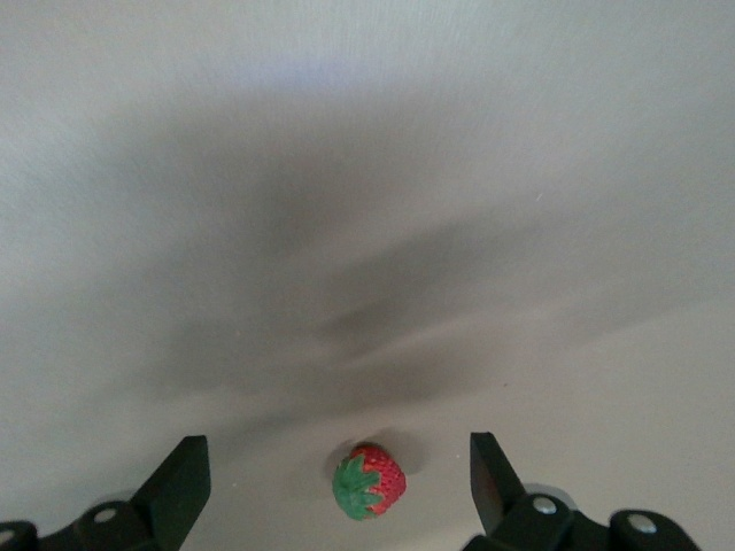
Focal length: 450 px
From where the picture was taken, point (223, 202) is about 16.5 centimeters away.
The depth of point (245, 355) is 19.5 centimeters.
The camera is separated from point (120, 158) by 15.7 centimeters.
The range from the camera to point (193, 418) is 20.9 centimeters.
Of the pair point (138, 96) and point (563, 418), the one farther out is point (563, 418).
